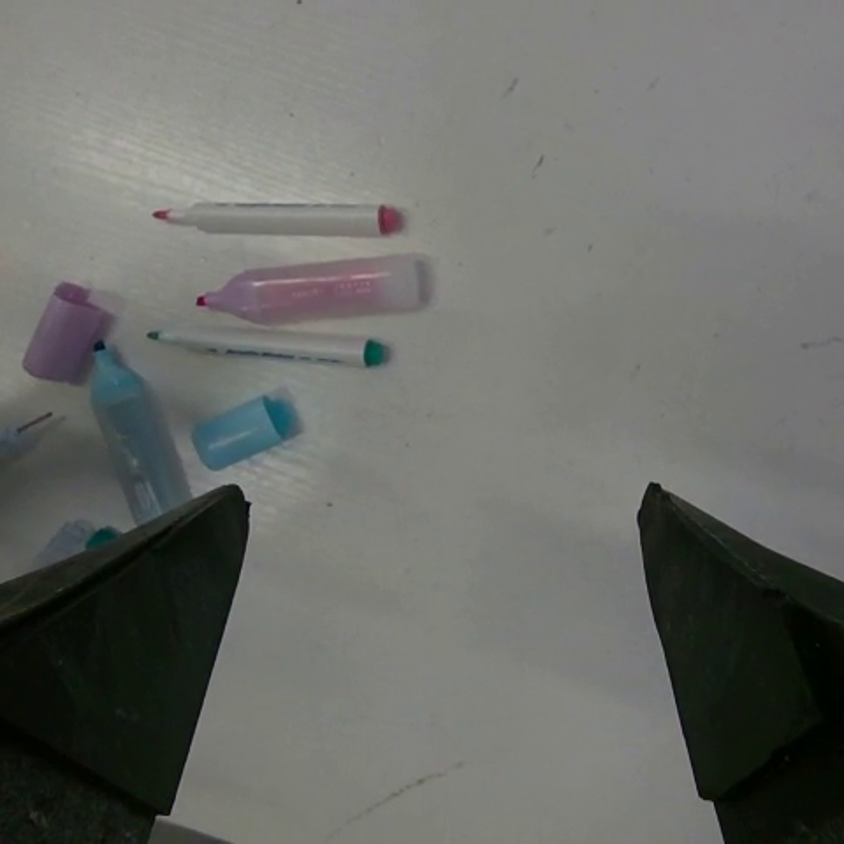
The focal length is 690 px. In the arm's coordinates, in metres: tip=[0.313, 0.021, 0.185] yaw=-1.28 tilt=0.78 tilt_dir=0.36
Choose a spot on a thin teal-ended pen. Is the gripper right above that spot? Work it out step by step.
Thin teal-ended pen: at (266, 347)
Going straight down, the gripper lands at: (481, 421)
Gap right in the image: about -0.099 m
Gap up in the image: about 0.034 m
Image right, in the arm's axes = (cos(yaw), sin(yaw)) = (cos(-1.28), sin(-1.28)) = (0.287, -0.958)
Image up, in the arm's axes = (-sin(yaw), cos(yaw)) = (0.958, 0.287)
Move = gap right * image right + gap up * image up = -0.099 * (0.287, -0.958) + 0.034 * (0.958, 0.287) = (0.004, 0.105) m
Target = tip + move = (0.313, 0.021) + (0.004, 0.105) = (0.317, 0.126) m
Length of the move = sqrt(0.004^2 + 0.105^2) = 0.105 m
Lined up (within 0.02 m)? 0.105 >= 0.02, so no
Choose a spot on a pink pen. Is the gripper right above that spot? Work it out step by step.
Pink pen: at (324, 287)
Going straight down, the gripper lands at: (481, 421)
Gap right in the image: about -0.071 m
Gap up in the image: about 0.061 m
Image right, in the arm's axes = (cos(yaw), sin(yaw)) = (cos(-1.28), sin(-1.28)) = (0.287, -0.958)
Image up, in the arm's axes = (-sin(yaw), cos(yaw)) = (0.958, 0.287)
Move = gap right * image right + gap up * image up = -0.071 * (0.287, -0.958) + 0.061 * (0.958, 0.287) = (0.038, 0.086) m
Target = tip + move = (0.313, 0.021) + (0.038, 0.086) = (0.351, 0.107) m
Length of the move = sqrt(0.038^2 + 0.086^2) = 0.094 m
Lined up (within 0.02 m)? 0.094 >= 0.02, so no
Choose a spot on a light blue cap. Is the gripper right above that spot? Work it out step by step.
Light blue cap: at (245, 429)
Going straight down, the gripper lands at: (481, 421)
Gap right in the image: about -0.107 m
Gap up in the image: about -0.003 m
Image right, in the arm's axes = (cos(yaw), sin(yaw)) = (cos(-1.28), sin(-1.28)) = (0.287, -0.958)
Image up, in the arm's axes = (-sin(yaw), cos(yaw)) = (0.958, 0.287)
Move = gap right * image right + gap up * image up = -0.107 * (0.287, -0.958) + (-0.003) * (0.958, 0.287) = (-0.034, 0.102) m
Target = tip + move = (0.313, 0.021) + (-0.034, 0.102) = (0.279, 0.123) m
Length of the move = sqrt((-0.034)^2 + 0.102^2) = 0.108 m
Lined up (within 0.02 m)? 0.108 >= 0.02, so no
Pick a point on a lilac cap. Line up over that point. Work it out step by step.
Lilac cap: at (65, 331)
Going straight down, the gripper lands at: (481, 421)
Gap right in the image: about -0.191 m
Gap up in the image: about 0.042 m
Image right, in the arm's axes = (cos(yaw), sin(yaw)) = (cos(-1.28), sin(-1.28)) = (0.287, -0.958)
Image up, in the arm's axes = (-sin(yaw), cos(yaw)) = (0.958, 0.287)
Move = gap right * image right + gap up * image up = -0.191 * (0.287, -0.958) + 0.042 * (0.958, 0.287) = (-0.015, 0.195) m
Target = tip + move = (0.313, 0.021) + (-0.015, 0.195) = (0.298, 0.216) m
Length of the move = sqrt((-0.015)^2 + 0.195^2) = 0.196 m
Lined up to begin with (within 0.02 m)? 0.196 >= 0.02, so no
